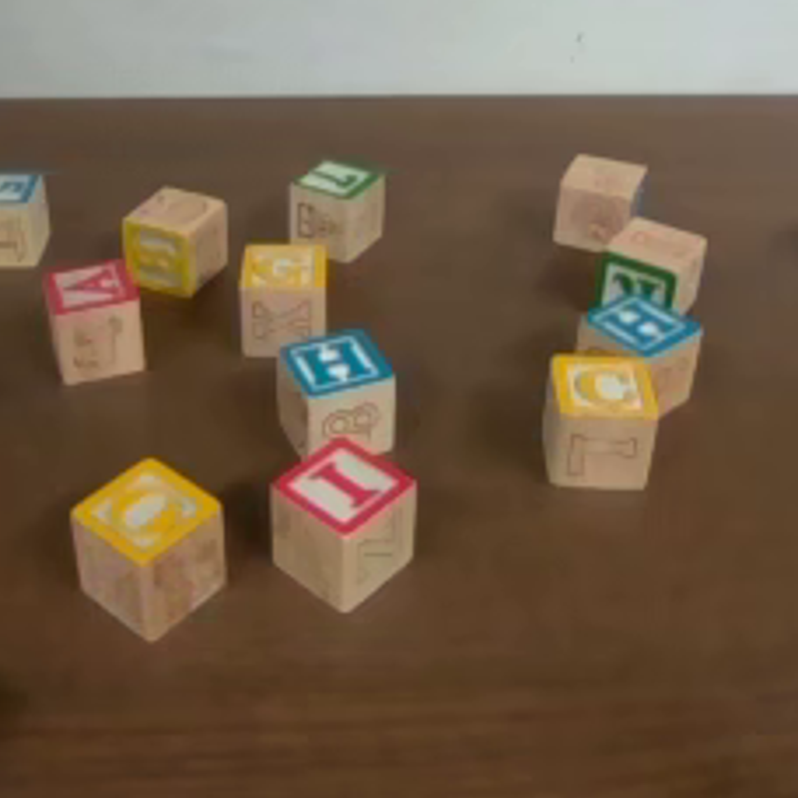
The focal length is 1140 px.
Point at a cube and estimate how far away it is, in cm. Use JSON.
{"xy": [344, 502], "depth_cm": 31.3}
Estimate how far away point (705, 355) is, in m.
0.42
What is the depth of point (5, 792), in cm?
27.2
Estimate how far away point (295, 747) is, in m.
0.28
